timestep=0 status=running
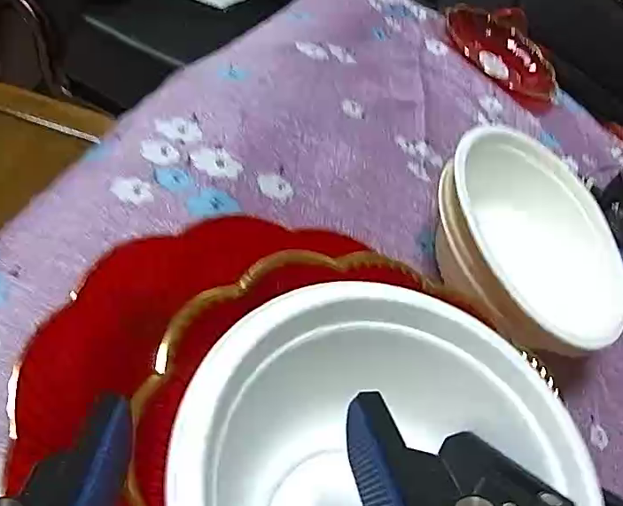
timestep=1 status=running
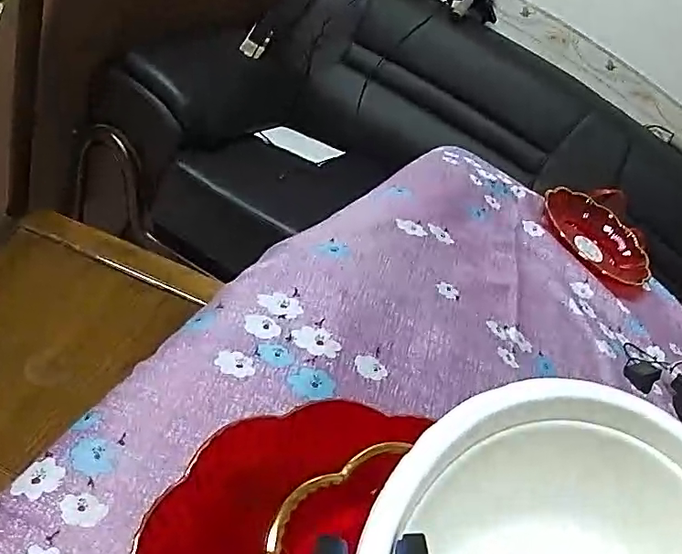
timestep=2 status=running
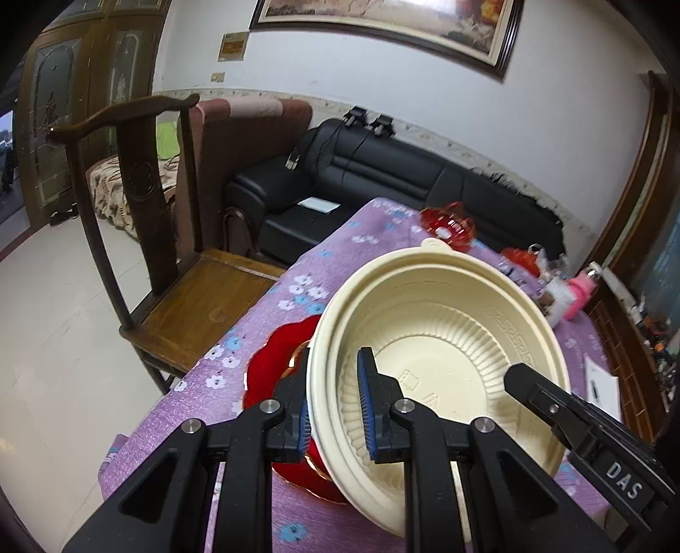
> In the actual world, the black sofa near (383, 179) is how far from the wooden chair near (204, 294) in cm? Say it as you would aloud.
One hundred twenty centimetres
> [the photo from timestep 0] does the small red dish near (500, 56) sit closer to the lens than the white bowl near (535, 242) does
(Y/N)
N
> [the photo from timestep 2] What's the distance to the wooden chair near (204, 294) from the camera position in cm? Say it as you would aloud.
Sixty-seven centimetres
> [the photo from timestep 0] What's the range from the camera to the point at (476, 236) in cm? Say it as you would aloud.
Twenty-seven centimetres
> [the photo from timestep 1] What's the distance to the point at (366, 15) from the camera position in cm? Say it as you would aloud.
One hundred forty-six centimetres
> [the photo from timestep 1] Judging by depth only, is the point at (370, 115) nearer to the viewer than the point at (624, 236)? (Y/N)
N
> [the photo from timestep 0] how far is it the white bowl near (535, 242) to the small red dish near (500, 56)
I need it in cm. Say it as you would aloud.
Forty centimetres
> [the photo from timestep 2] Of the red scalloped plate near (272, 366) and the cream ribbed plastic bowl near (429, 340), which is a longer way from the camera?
The red scalloped plate
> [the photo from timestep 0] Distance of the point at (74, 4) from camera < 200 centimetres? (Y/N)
Y
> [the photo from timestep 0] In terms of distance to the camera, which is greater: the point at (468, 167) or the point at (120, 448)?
The point at (468, 167)
